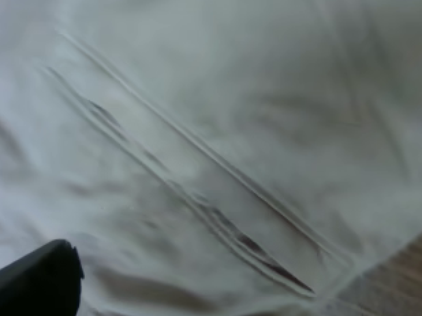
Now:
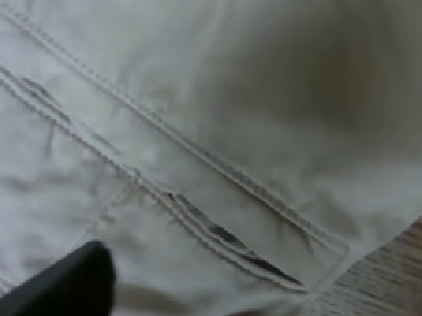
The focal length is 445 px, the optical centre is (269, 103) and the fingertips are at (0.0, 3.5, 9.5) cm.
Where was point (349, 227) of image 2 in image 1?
[354, 243]
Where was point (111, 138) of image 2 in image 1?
[159, 156]
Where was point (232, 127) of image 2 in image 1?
[263, 154]
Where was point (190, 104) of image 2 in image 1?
[229, 133]
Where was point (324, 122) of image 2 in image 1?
[337, 152]
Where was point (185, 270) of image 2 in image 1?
[212, 272]
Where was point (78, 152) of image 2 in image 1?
[130, 166]
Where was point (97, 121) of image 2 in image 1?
[149, 141]
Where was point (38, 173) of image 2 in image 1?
[96, 181]
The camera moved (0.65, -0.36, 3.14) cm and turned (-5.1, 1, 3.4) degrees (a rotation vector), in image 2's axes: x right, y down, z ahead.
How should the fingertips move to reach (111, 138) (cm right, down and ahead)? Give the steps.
Same point in image 1: (159, 156)
Lens distortion: small
Corrected for the turn = (159, 156) rotated by (5.1, -1, -3.4) degrees = (154, 123)
Parallax in x = 154 - 111 = 43 px
Pixels from centre = 154 - 269 = -115 px
Depth = (focal length · move right - pixels from centre · move ahead) / parallax = (445 · 0.65 - (-115) · 3.14) / 43 = (289.25 - (-361.1)) / 43 = 650.35 / 43 = 15.1 cm
Right of the camera = (x - centre x) · depth / focal length = (111 - 269) · 15.1 / 445 = -5.4 cm
Down from the camera = (y - centre y) · depth / focal length = (138 - 103) · 15.1 / 445 = 1.2 cm
Offset = (right, down, depth) - fingertips = (-5.4, 1.2, 15.1) - (0.0, 3.5, 9.5) = (-5.4, -2.3, 5.6) cm
Between the fingers? no
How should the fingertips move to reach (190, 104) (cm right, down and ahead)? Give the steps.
Same point in image 1: (229, 133)
Lens distortion: small
Corrected for the turn = (229, 133) rotated by (5.1, -1, -3.4) degrees = (222, 96)
Parallax in x = 222 - 190 = 32 px
Pixels from centre = 222 - 269 = -47 px
Depth = (focal length · move right - pixels from centre · move ahead) / parallax = (445 · 0.65 - (-47) · 3.14) / 32 = (289.25 - (-147.58)) / 32 = 436.83 / 32 = 13.7 cm
Right of the camera = (x - centre x) · depth / focal length = (190 - 269) · 13.7 / 445 = -2.4 cm
Down from the camera = (y - centre y) · depth / focal length = (104 - 103) · 13.7 / 445 = 0.0 cm
Offset = (right, down, depth) - fingertips = (-2.4, 0.0, 13.7) - (0.0, 3.5, 9.5) = (-2.4, -3.5, 4.2) cm
Between the fingers? no
